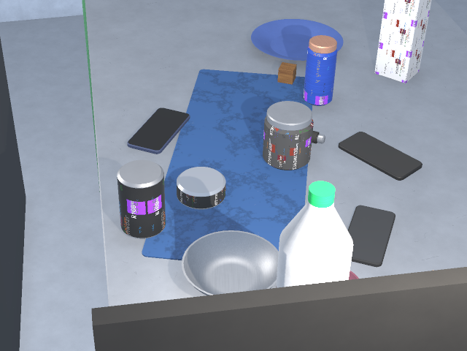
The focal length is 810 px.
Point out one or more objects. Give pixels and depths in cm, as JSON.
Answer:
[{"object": "plate", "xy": [290, 37], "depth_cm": 191.6}]

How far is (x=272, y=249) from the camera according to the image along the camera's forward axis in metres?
1.253

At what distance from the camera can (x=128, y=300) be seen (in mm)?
1205

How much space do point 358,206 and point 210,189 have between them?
0.839 feet

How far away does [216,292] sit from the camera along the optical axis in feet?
3.982

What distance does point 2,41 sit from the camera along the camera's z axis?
11.976 feet

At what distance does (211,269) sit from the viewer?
1255 millimetres

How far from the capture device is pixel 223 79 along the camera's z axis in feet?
5.741

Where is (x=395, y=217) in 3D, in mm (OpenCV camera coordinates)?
(273, 71, 1369)

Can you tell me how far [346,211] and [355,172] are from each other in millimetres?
119

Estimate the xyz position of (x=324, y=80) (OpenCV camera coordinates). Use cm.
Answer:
(18.3, -19.0, 162.8)

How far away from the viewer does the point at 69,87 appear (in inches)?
131.10

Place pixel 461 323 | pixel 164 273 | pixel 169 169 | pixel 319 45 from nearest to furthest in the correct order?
pixel 461 323 < pixel 164 273 < pixel 169 169 < pixel 319 45

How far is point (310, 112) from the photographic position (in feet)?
4.770

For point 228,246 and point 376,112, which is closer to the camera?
point 228,246

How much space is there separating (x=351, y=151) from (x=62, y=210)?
55.24 inches

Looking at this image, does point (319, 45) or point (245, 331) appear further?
point (319, 45)

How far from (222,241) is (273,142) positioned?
0.828 feet
